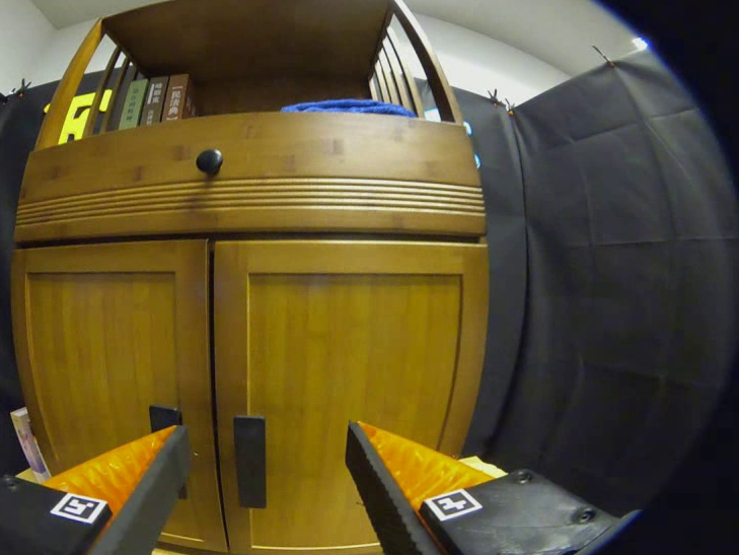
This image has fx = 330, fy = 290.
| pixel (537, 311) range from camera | 1.08 metres |
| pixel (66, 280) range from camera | 0.24 metres |
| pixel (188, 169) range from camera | 0.28 metres |
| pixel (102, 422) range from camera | 0.24 metres |
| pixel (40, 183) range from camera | 0.23 metres |
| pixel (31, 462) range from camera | 0.25 metres |
